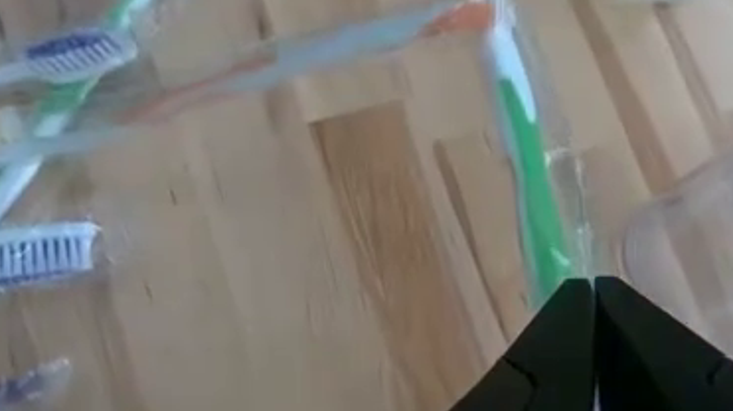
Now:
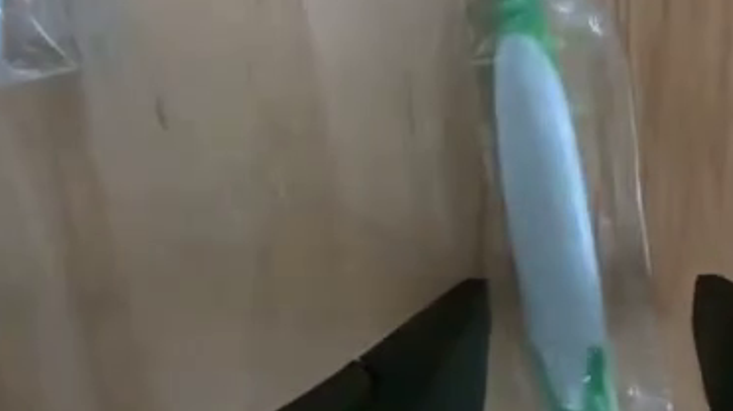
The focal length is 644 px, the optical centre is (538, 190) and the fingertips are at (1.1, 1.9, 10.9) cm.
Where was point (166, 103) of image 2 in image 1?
[150, 286]
